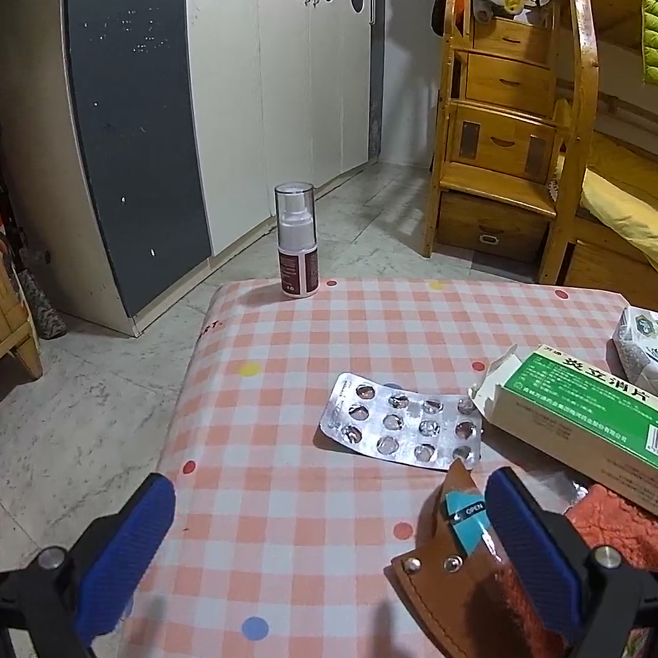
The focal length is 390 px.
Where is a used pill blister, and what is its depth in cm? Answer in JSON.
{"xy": [381, 422], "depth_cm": 22.8}
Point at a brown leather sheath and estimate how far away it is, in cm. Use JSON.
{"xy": [458, 612], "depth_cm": 13.8}
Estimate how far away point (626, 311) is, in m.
0.27
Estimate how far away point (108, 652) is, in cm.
42.3
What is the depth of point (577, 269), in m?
1.08
